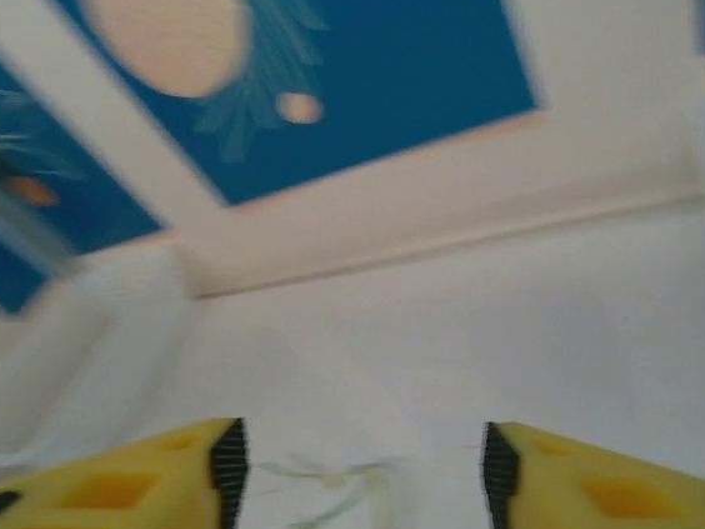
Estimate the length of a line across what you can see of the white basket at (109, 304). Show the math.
Physical size ≈ 32.9 cm
Edges: (4, 465), (174, 256)
Size in pixels = sqrt((174 - 4)^2 + (465 - 256)^2) = 269 px
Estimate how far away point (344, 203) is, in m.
0.596
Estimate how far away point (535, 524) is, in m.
0.069
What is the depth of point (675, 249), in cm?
42.4
